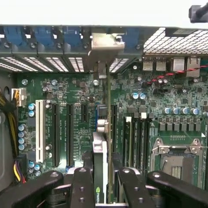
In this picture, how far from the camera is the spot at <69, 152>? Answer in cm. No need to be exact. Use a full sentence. The camera is separated from the spot at <69, 152> by 24 cm.
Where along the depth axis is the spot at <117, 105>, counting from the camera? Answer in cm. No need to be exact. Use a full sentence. The camera is separated from the spot at <117, 105> by 24 cm.
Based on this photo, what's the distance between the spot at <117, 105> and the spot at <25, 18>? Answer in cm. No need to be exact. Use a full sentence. The actual distance between the spot at <117, 105> and the spot at <25, 18> is close to 17 cm.
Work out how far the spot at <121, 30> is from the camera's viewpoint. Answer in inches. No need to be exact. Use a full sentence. The estimated depth of the spot at <121, 30> from the camera is 5 in.
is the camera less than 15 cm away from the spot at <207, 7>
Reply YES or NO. YES
